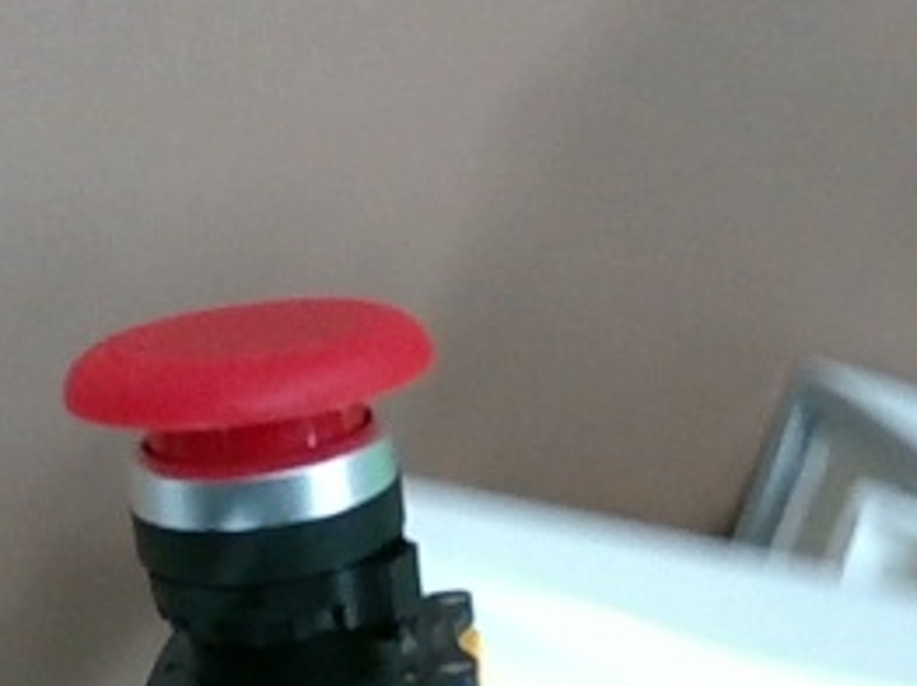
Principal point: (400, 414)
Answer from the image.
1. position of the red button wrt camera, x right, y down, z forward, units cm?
(-1.5, -0.5, 14.2)
